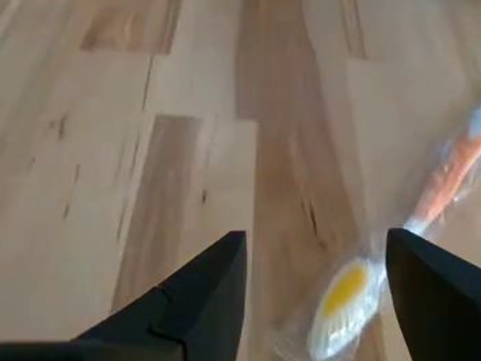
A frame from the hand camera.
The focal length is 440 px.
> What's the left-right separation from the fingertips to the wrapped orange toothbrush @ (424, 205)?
Right by 4.6 cm.
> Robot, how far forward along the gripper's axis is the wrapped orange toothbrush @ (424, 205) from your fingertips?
6.3 cm.
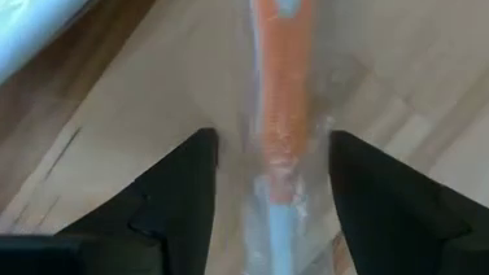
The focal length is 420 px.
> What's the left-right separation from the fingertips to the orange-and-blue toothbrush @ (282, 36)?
Right by 0.1 cm.
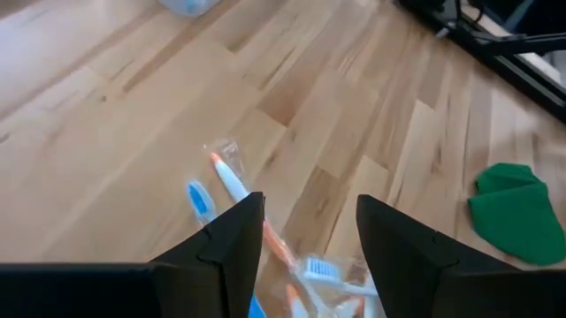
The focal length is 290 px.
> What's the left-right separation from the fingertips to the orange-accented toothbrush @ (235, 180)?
Left by 5.4 cm.
